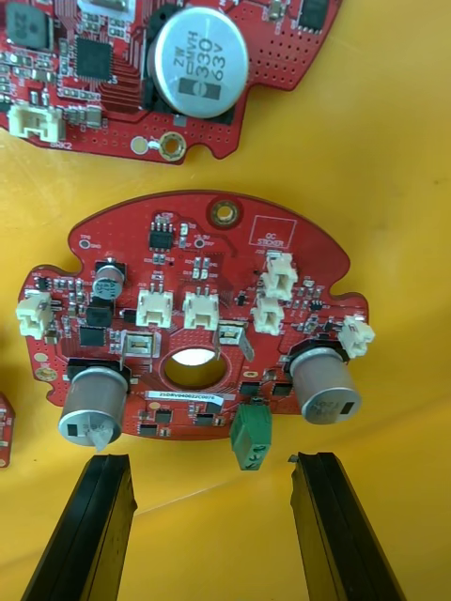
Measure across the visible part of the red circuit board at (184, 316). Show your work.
Physical size ~ 8.0 cm
Opposite edges: (27, 341), (330, 293)
Size in pixels = sqrt((330 - 27)**2 + (341 - 293)**2) = 307 px
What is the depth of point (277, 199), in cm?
9.4
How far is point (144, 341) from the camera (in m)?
0.099
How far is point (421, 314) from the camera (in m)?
0.117
